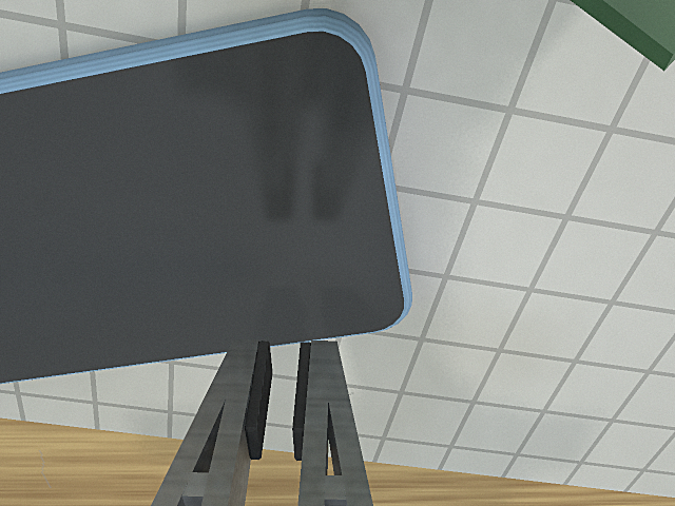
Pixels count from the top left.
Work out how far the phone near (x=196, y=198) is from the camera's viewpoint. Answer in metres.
0.113

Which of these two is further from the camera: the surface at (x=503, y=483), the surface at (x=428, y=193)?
surface at (x=503, y=483)

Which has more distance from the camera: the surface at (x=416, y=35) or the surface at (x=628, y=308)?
surface at (x=628, y=308)

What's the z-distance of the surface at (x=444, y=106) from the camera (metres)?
0.110

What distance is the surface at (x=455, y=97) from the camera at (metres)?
0.109

